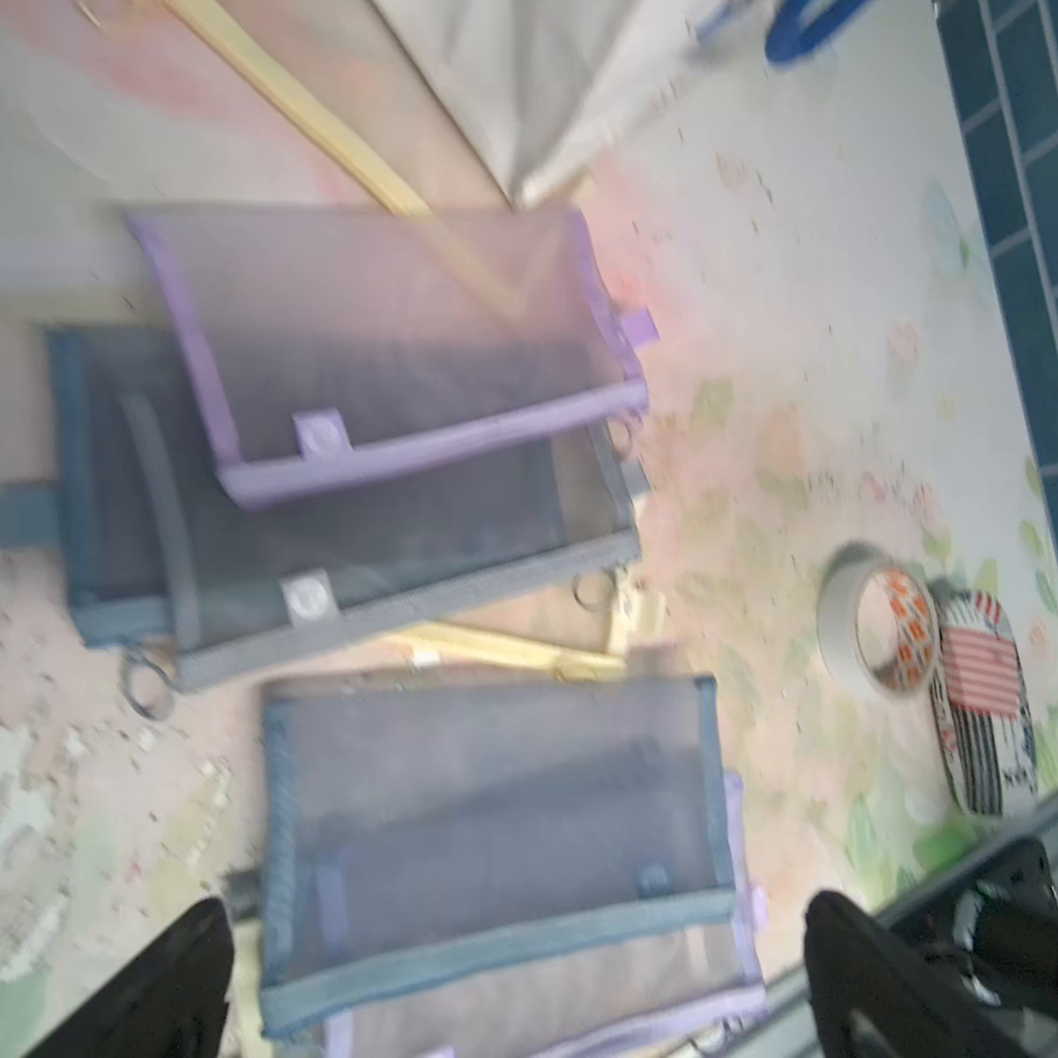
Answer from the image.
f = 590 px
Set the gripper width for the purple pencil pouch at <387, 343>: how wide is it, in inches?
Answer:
Around 5.2in, I'd say.
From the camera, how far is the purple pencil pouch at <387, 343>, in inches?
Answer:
Somewhere near 11.9in.
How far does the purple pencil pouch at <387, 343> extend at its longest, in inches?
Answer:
Somewhere around 9.1in.
